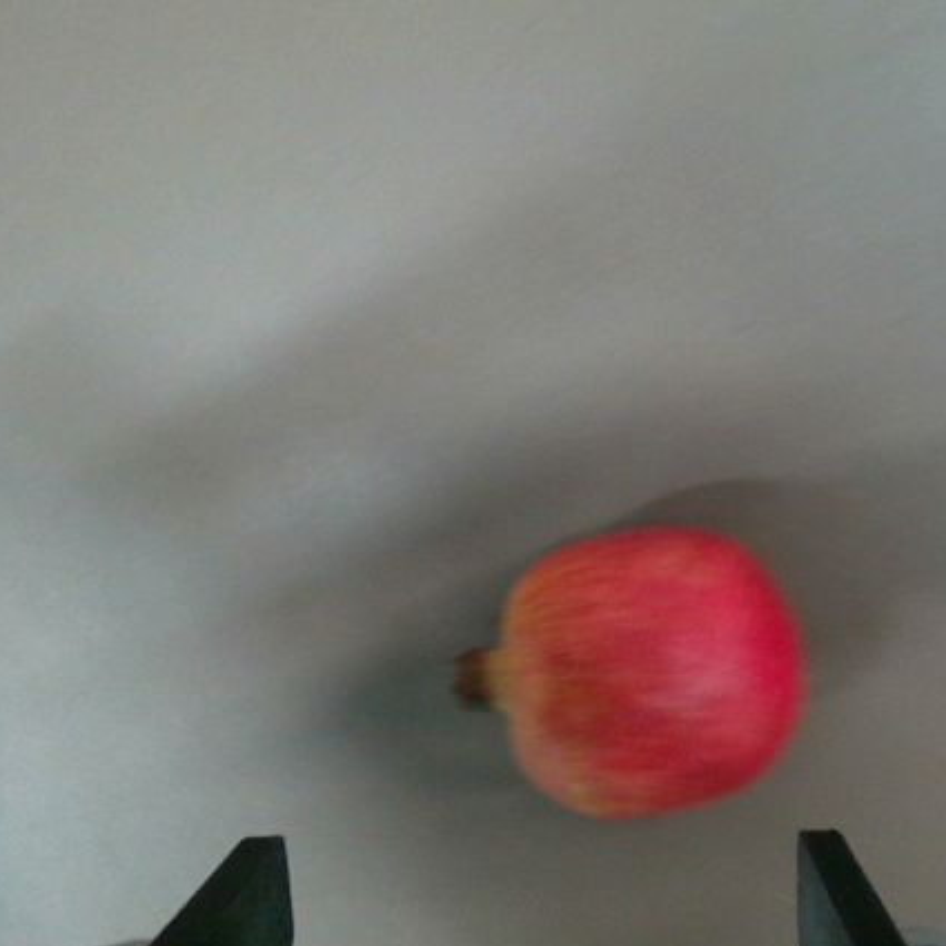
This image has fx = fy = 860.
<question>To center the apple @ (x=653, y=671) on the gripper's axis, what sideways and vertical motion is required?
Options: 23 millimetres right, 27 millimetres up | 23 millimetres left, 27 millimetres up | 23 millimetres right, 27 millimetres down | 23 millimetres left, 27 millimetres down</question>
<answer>23 millimetres right, 27 millimetres up</answer>
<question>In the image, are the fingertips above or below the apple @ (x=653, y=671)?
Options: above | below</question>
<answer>below</answer>
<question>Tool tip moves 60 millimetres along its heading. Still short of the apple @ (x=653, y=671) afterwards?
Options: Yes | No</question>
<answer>No</answer>
